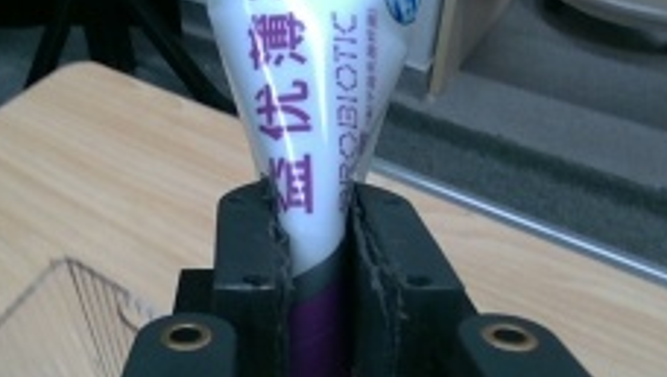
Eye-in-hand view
For this image, is the tube at (311, 7) less than 20 cm away from the camera?
=> yes
depth check: the point at (434, 331) vs the point at (469, 112), which is farther
=> The more distant is the point at (469, 112).
How far back from the lens is the point at (68, 320)?
=> That's 25 cm.
